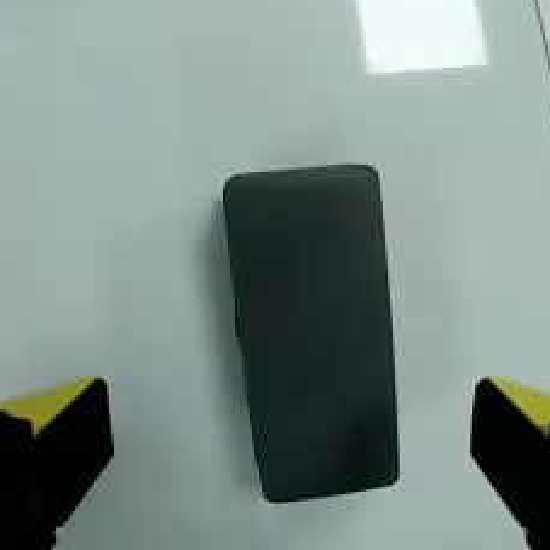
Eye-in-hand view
To grasp the eraser at pixel (313, 325), the gripper must open about 1.8 inches.
In this image, the depth of the eraser at pixel (313, 325) is roughly 5.8 inches.
